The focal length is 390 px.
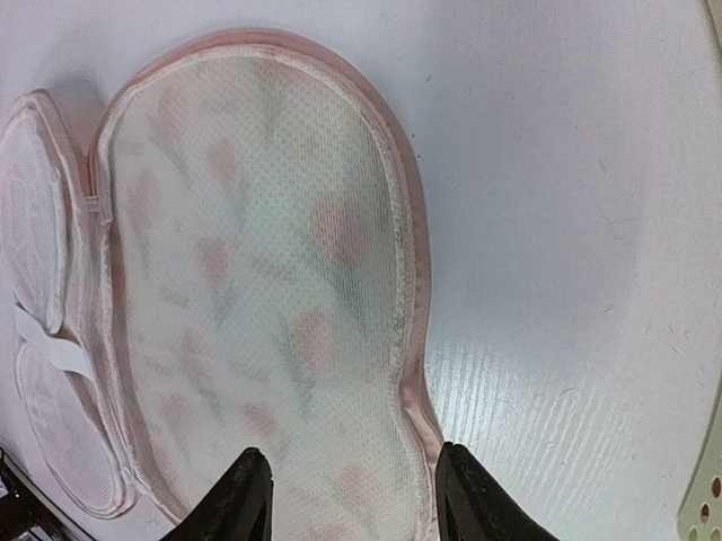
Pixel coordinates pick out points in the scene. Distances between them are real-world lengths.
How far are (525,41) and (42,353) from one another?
327 mm

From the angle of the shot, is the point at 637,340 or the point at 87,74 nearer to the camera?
the point at 637,340

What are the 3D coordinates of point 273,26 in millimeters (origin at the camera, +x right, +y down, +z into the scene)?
(-33, -103, 138)

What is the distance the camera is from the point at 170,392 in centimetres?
19.4

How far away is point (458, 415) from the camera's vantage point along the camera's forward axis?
0.467ft

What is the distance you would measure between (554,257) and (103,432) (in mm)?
260

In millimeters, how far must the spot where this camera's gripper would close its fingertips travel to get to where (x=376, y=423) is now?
62

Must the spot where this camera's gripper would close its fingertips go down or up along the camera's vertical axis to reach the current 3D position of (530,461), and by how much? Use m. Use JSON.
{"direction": "down", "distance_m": 0.027}

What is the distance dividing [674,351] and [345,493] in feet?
0.516

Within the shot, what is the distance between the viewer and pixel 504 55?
113mm

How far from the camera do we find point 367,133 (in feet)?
0.437

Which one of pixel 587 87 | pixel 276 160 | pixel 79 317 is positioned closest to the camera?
pixel 587 87

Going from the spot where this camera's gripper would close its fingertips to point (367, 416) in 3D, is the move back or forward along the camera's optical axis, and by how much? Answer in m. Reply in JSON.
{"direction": "forward", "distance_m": 0.061}

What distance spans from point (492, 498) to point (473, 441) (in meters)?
0.082

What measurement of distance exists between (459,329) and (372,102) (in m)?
0.087

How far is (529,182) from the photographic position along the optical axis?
120 mm

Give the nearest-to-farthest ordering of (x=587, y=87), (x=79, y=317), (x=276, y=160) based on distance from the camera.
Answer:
(x=587, y=87) → (x=276, y=160) → (x=79, y=317)

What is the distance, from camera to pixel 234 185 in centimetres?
15.4

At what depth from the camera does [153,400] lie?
0.658 ft

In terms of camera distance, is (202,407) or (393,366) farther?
(202,407)

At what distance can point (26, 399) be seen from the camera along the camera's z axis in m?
0.247

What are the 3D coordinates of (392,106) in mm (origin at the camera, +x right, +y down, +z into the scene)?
(14, -59, 130)

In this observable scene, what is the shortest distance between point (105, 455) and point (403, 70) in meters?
0.273

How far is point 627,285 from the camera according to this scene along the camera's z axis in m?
0.113

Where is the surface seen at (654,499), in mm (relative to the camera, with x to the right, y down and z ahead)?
(138, 104, 118)

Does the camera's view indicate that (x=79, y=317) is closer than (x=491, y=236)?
No

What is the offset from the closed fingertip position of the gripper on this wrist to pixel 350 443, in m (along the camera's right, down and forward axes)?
(-0.002, 0.025, 0.066)
